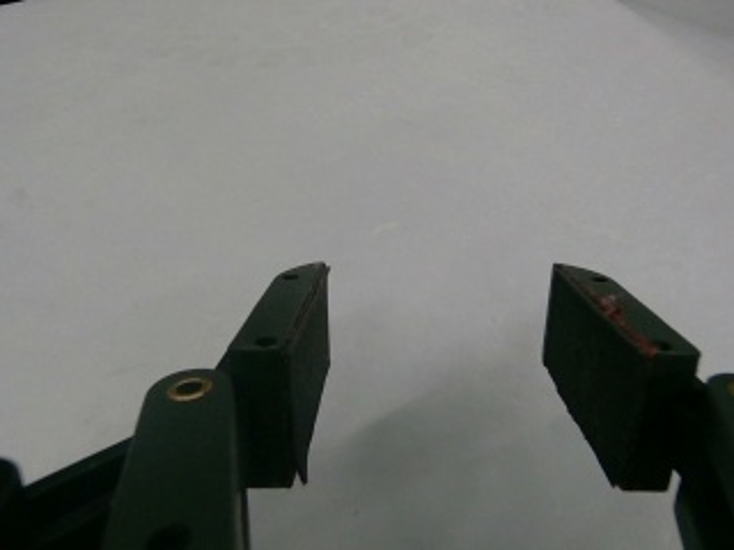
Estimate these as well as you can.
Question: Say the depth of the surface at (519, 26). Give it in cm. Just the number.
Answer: 25.1

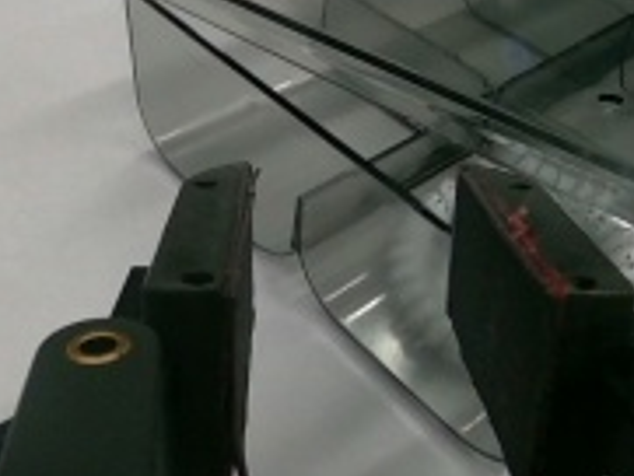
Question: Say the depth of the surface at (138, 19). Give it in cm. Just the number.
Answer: 16.2

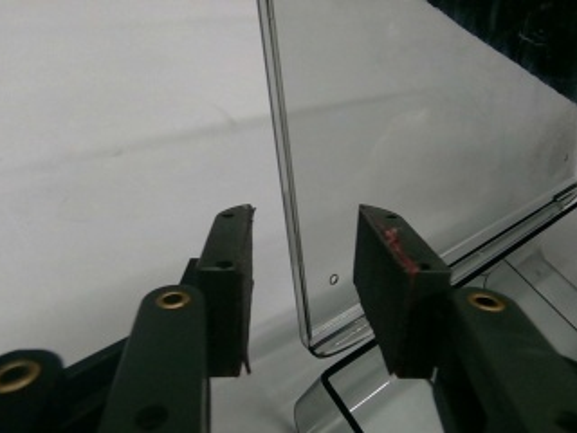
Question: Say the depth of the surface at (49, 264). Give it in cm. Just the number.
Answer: 15.3

